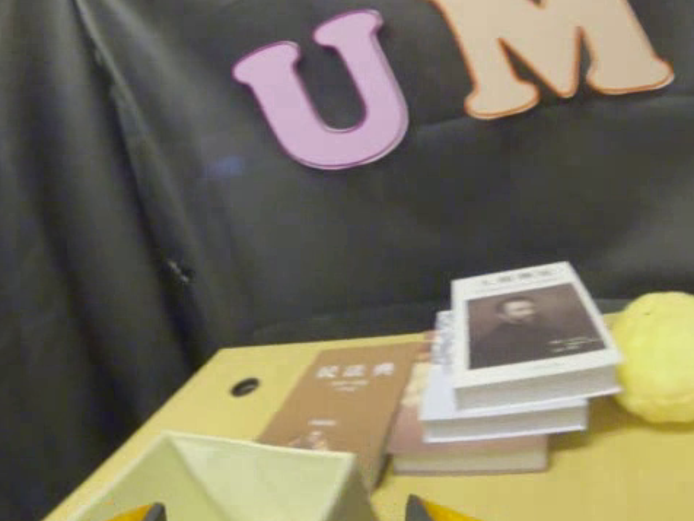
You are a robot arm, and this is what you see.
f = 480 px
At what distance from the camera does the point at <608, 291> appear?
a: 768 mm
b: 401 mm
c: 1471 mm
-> a
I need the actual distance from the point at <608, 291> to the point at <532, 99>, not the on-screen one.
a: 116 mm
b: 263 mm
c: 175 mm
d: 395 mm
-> d
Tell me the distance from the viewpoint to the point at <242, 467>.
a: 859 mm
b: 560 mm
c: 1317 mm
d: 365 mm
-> d
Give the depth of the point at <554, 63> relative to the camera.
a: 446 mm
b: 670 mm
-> b
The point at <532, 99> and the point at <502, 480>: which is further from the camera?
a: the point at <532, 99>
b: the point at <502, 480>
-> a
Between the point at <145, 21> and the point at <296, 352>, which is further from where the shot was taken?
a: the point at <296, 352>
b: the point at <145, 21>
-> b
